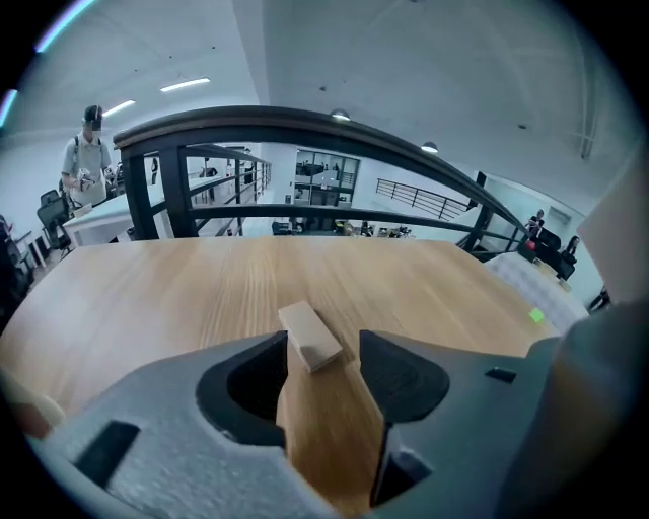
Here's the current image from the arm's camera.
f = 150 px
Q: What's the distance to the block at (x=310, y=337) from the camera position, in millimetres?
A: Roughly 121 mm from the viewpoint.
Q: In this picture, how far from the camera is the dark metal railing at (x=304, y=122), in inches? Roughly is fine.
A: Close to 11 in.
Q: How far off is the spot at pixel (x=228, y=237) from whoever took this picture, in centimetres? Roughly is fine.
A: 27 cm from the camera.
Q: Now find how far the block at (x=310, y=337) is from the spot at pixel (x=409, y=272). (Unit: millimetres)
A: I get 217 mm.
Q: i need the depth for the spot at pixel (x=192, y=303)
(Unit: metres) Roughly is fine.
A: Depth: 0.13 m.
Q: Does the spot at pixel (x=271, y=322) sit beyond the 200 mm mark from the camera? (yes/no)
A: No.
